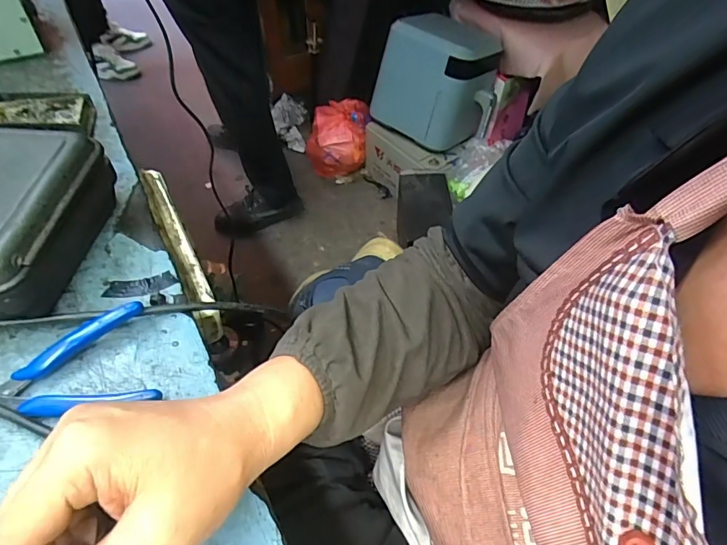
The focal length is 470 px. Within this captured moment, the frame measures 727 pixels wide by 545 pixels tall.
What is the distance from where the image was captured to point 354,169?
177.6cm

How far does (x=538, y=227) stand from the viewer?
27.8 cm

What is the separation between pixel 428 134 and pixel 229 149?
2.958ft

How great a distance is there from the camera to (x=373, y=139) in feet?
5.386

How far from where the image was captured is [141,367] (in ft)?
1.101

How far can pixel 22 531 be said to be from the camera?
0.642ft

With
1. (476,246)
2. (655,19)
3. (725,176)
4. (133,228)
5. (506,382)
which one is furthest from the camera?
(133,228)

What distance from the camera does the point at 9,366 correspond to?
13.09 inches

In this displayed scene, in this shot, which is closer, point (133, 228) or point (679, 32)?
point (679, 32)

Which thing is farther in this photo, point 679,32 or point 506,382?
point 506,382

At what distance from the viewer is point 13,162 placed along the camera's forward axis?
1.204 ft

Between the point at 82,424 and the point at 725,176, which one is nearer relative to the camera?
the point at 725,176

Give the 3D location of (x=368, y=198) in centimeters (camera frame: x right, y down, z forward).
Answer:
(1.7, -27.1, 171.1)

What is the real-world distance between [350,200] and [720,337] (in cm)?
154.8

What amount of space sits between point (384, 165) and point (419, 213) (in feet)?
1.141

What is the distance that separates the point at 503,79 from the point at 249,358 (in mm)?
1159

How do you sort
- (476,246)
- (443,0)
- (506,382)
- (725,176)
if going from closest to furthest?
(725,176), (506,382), (476,246), (443,0)

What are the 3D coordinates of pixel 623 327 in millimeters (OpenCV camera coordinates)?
(107, 23, 192)

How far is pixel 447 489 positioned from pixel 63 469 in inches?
9.54

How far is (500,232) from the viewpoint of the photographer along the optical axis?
325 mm

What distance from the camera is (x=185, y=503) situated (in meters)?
0.213

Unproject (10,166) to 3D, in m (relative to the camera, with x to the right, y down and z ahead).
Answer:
(-0.276, -0.083, 0.365)

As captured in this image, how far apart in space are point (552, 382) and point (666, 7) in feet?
0.657
